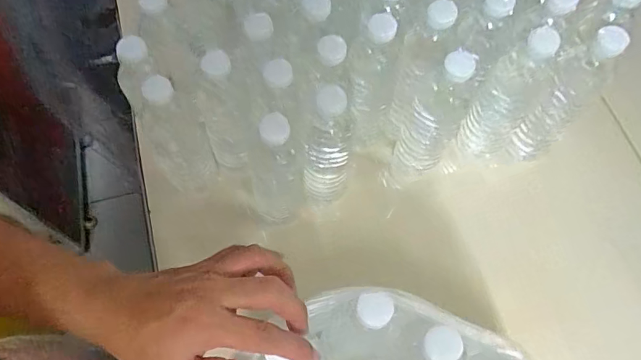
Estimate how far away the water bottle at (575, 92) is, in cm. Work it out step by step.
Opposite edges: (622, 25), (512, 156)
Physical span ≈ 18.1 cm
Span in pixels = sqrt((622 - 512)^2 + (156 - 25)^2) = 171 px
Focal length ≈ 450 px
Distance from the camera = focal length * physical span / span in pixels = 450 * 18.1 / 171 = 47.6 cm
